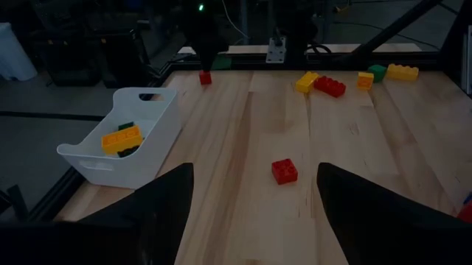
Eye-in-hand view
[request] how far is the small red block at (205, 79) from the yellow block at (122, 140) in real life
[reply] 0.303 meters.
[request] How much length does the yellow block at (122, 140) have?
[reply] 0.064 meters.
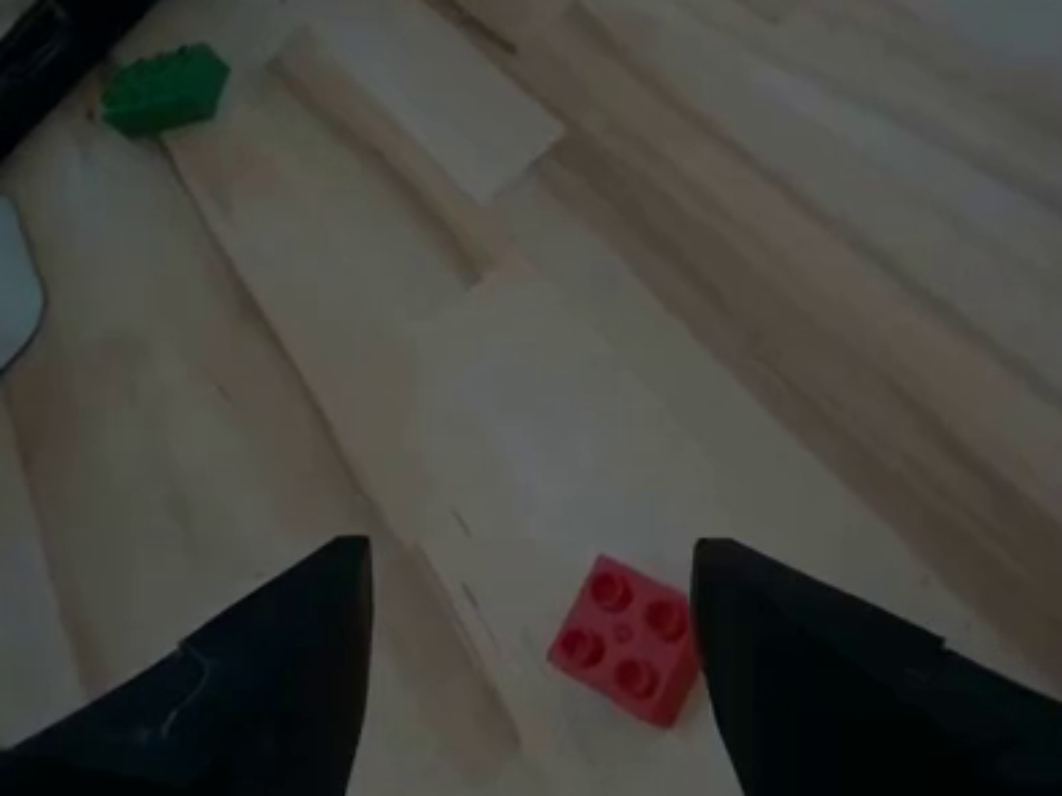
[request] how far is the small red block at (626, 639) from the green block at (161, 93) in real life
[reply] 0.360 meters.
[request] How much length does the green block at (161, 93) have?
[reply] 0.069 meters.
